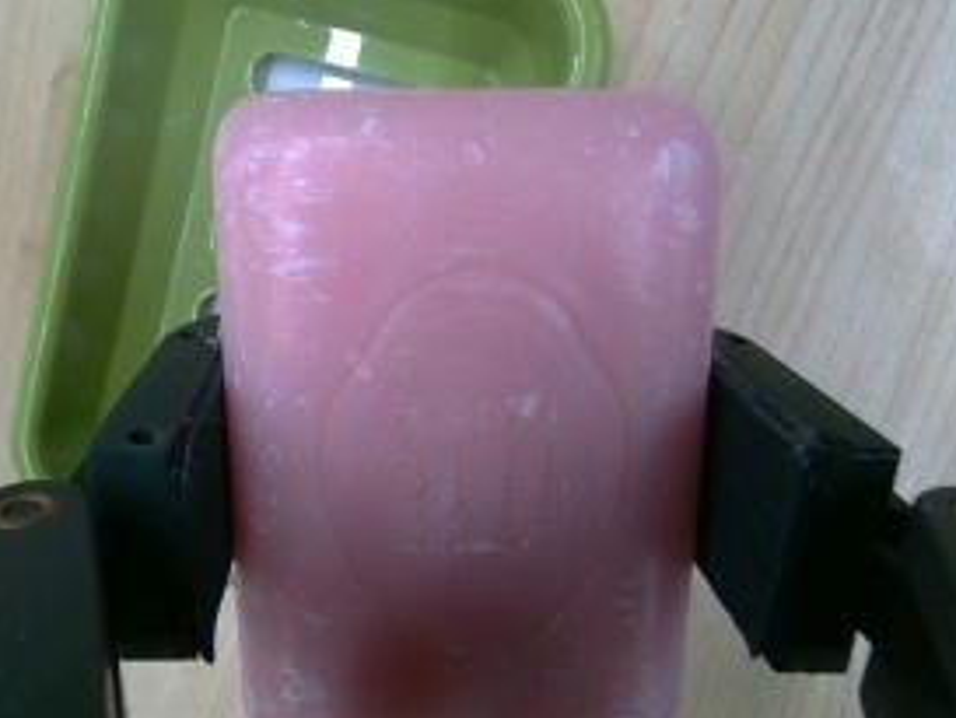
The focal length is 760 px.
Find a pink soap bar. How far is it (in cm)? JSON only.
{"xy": [463, 232], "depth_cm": 7.3}
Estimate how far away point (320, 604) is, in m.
0.08
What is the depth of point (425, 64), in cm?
16.0
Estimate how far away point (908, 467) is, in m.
0.17
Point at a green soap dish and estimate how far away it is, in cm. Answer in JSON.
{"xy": [229, 19], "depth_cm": 15.4}
